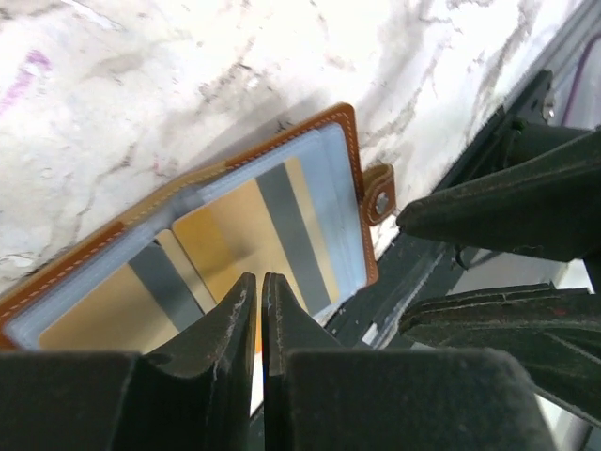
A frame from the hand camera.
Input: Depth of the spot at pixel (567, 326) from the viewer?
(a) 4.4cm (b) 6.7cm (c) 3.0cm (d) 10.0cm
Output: d
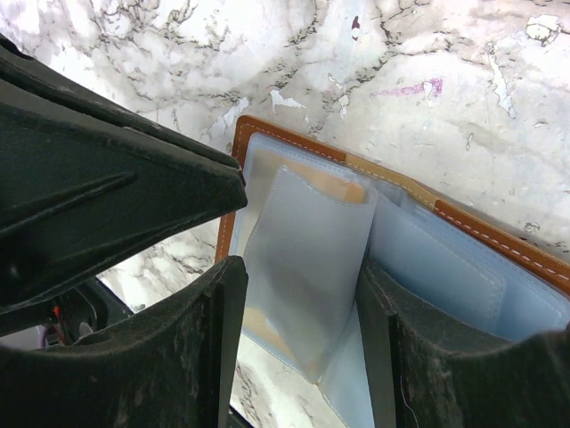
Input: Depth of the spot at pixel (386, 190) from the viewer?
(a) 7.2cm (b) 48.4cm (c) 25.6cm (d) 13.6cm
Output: d
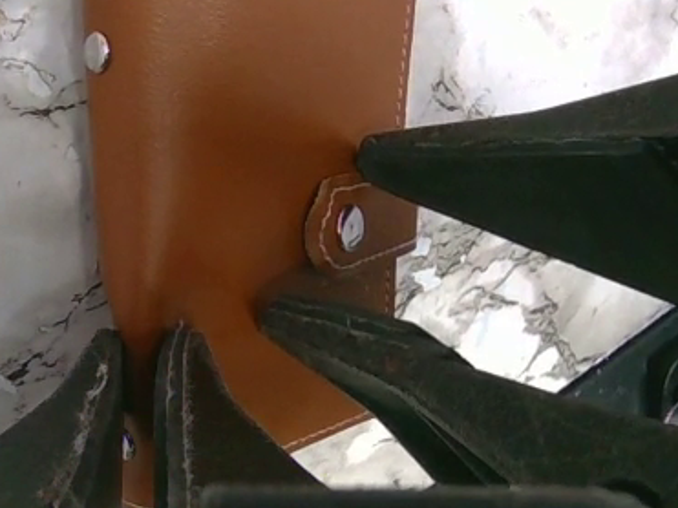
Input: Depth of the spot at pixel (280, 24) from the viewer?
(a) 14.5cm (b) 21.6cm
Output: a
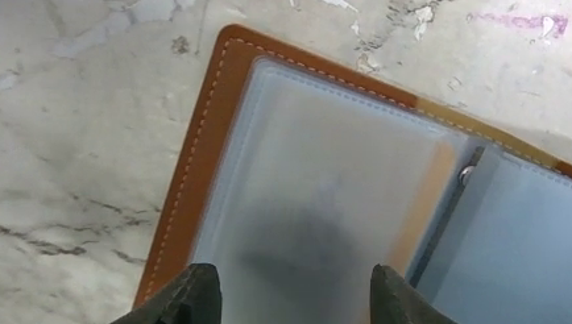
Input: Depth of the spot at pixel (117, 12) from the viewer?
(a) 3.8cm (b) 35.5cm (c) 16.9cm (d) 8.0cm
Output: c
